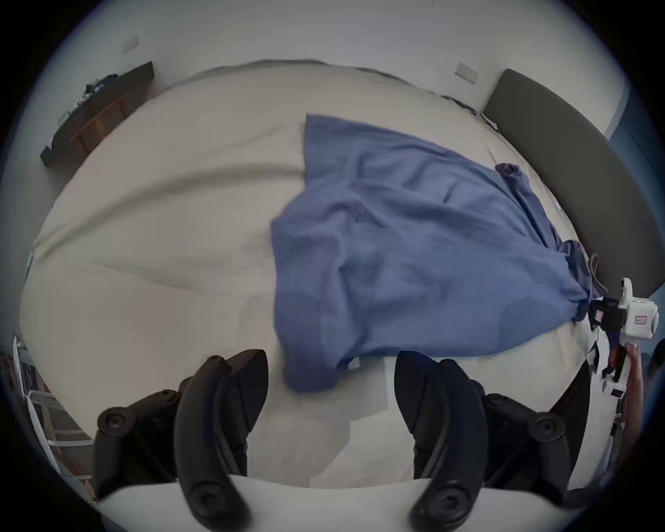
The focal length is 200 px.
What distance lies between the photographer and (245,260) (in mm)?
155

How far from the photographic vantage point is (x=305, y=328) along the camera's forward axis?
140 millimetres

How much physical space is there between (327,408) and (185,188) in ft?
0.86

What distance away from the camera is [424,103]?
1.752ft

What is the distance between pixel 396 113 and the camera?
15.03 inches

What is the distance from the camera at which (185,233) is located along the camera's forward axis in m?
0.15

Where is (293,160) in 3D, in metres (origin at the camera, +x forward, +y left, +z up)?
(0.219, 0.049, 0.133)

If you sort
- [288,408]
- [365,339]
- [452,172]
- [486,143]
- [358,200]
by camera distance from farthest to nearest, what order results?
1. [486,143]
2. [452,172]
3. [358,200]
4. [365,339]
5. [288,408]

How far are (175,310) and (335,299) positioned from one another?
0.441 feet

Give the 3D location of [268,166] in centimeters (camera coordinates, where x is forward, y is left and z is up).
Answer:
(20.7, 7.6, 11.9)

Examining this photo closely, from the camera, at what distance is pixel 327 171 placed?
8.47 inches

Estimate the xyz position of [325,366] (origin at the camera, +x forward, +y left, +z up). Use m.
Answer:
(0.130, 0.005, -0.071)

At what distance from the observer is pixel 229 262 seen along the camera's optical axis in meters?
0.15

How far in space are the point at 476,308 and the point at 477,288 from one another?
0.02 m

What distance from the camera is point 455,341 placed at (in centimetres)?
15.5

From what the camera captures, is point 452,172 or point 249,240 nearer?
point 249,240

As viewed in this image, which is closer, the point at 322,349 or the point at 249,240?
the point at 322,349

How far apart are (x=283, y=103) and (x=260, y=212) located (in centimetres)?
33.1

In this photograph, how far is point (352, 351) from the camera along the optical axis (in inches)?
5.41

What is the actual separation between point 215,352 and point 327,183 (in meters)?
0.20

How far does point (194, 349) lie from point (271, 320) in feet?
0.22

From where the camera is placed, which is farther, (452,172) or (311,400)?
(452,172)

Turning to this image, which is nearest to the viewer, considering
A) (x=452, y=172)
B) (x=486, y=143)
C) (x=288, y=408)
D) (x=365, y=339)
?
(x=288, y=408)
